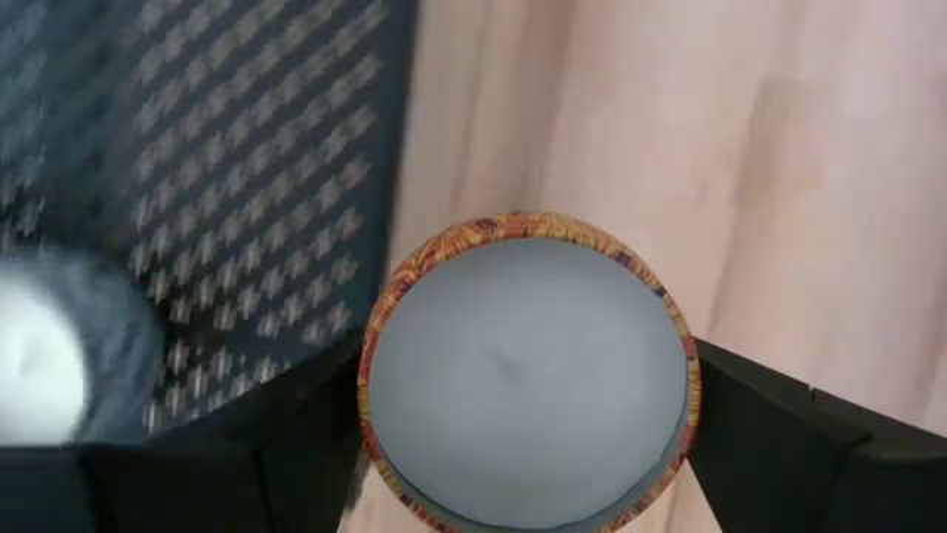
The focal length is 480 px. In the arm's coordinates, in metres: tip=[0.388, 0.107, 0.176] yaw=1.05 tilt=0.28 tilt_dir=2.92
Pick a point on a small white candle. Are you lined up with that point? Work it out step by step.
Small white candle: at (45, 387)
Spot straight below the gripper: (521, 354)
Error right in the picture ≈ -0.133 m
Error up in the picture ≈ -0.015 m
Picture right, in the arm's axes = (cos(yaw), sin(yaw)) = (cos(1.05), sin(1.05)) = (0.498, 0.867)
Picture up, in the arm's axes = (-sin(yaw), cos(yaw)) = (-0.867, 0.498)
Move = error right × picture right + error up × picture up = -0.133 × (0.498, 0.867) + (-0.015) × (-0.867, 0.498) = (-0.053, -0.123) m
New position = tip + move = (0.388, 0.107) + (-0.053, -0.123) = (0.335, -0.016) m
Distance to move = √((-0.053)² + (-0.123)²) = 0.134 m
Lined up (within 0.02 m)? 0.134 ≥ 0.02, so no
